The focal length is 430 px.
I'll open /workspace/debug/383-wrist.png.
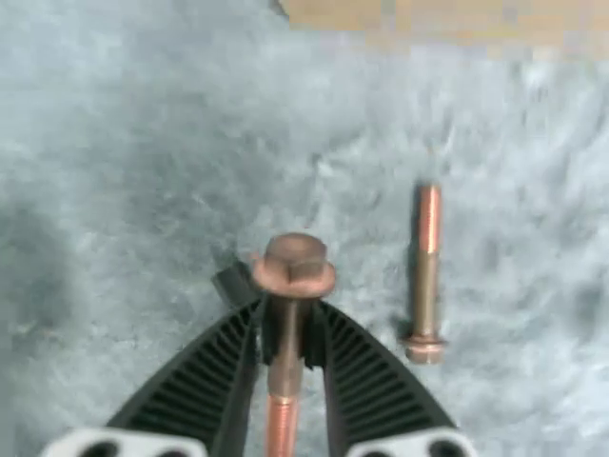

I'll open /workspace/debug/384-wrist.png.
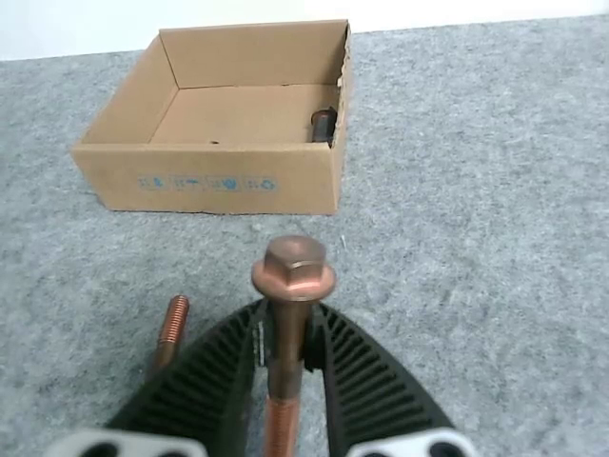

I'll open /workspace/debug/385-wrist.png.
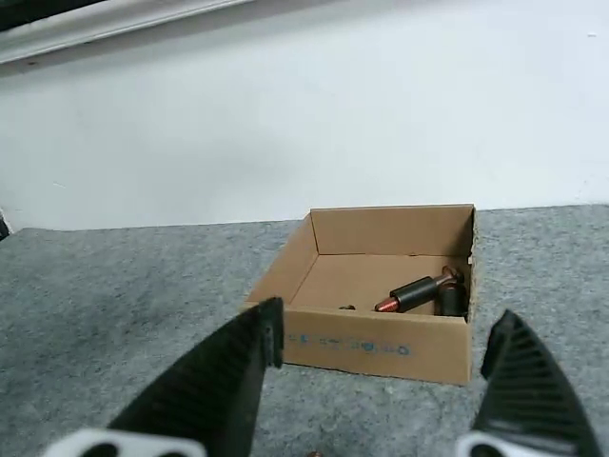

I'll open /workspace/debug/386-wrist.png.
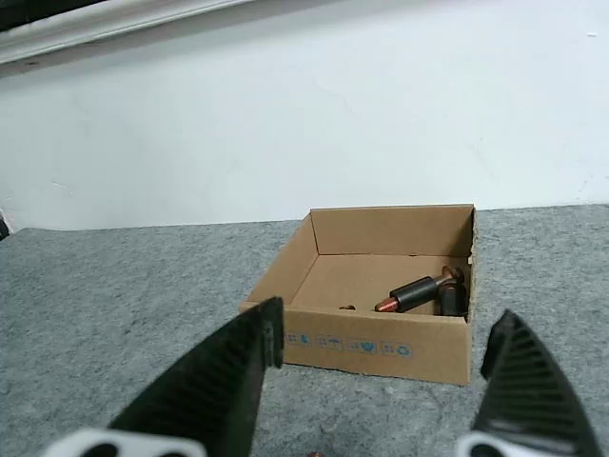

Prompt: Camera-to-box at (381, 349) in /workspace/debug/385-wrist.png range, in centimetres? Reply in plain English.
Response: Close to 27.2 cm.

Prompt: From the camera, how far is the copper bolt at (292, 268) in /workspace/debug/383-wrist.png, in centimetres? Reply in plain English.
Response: Approximately 10.9 cm.

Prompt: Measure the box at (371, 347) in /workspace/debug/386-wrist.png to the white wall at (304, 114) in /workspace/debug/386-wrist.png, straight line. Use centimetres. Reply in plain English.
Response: 27.5 cm

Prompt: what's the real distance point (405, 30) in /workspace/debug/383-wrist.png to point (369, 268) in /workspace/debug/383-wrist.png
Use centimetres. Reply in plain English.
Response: ~10.7 cm

